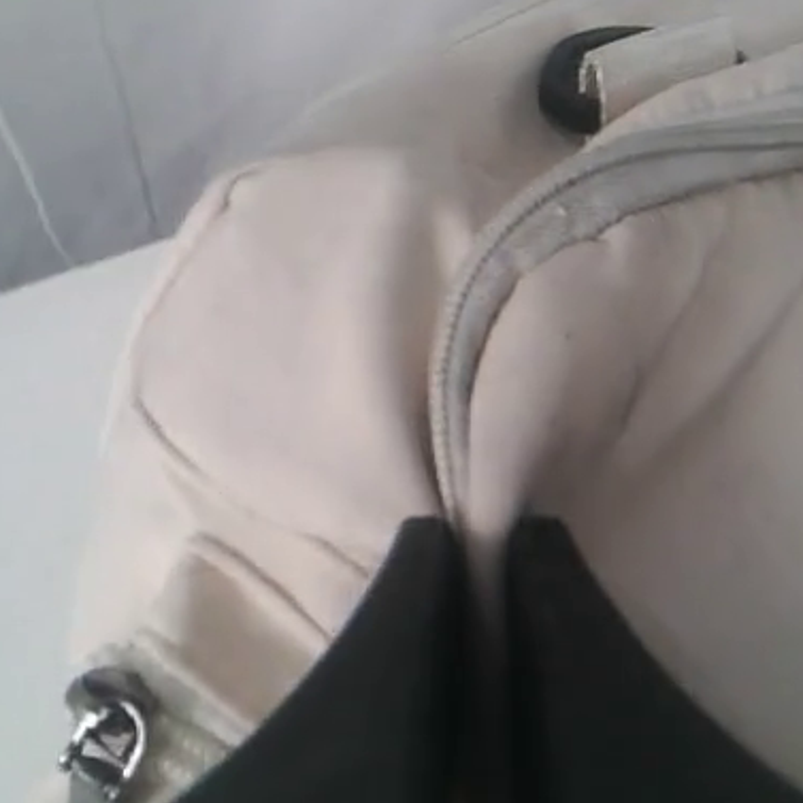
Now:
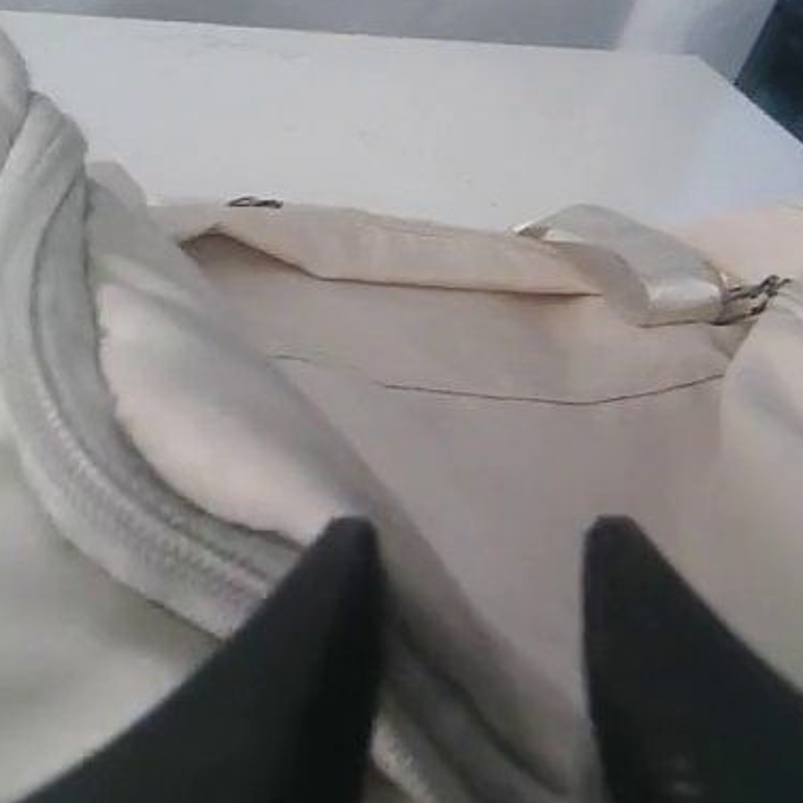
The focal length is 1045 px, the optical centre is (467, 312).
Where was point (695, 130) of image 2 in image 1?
out of view
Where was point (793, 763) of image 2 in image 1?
on the gripper
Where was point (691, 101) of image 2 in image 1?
out of view
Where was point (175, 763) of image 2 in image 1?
on the gripper
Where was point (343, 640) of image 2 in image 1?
on the gripper
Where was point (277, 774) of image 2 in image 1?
on the gripper
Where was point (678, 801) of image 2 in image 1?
on the gripper
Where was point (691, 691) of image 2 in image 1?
on the gripper
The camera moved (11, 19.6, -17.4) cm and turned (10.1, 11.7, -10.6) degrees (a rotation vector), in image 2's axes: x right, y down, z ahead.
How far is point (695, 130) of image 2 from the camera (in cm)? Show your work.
Match in image 1: out of view, so can't triangulate
Depth by eye ≈ 79.6 cm
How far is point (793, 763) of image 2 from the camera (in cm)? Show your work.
Match in image 1: it moves with the camera, so can't triangulate
Depth by eye ≈ 7.1 cm
